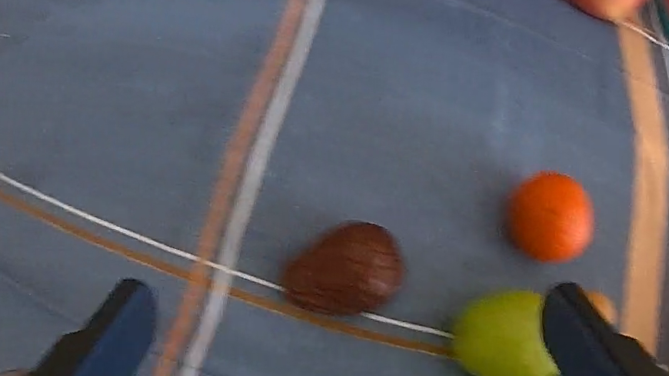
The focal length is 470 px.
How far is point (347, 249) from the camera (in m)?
0.163
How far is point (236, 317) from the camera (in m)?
0.169
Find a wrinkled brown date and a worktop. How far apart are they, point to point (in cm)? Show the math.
Wrinkled brown date: pixel (344, 267), depth ~ 16.1 cm
Worktop: pixel (106, 66), depth ~ 20.3 cm
Gap across the image ~ 13.8 cm
Depth gap = 20.3 - 16.1 = 4.2 cm
Total distance = sqrt(gap across the image**2 + depth gap**2) = sqrt(13.8**2 + 4.2**2) = 14.4 cm
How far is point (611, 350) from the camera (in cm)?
7.5
